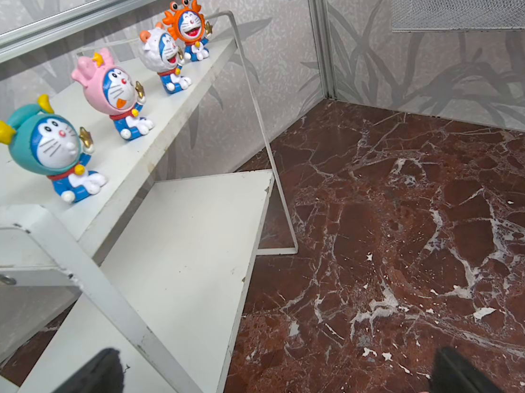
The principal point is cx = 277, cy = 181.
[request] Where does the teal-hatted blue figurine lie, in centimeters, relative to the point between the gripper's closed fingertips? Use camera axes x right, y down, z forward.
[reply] -10.6, -6.7, 5.3
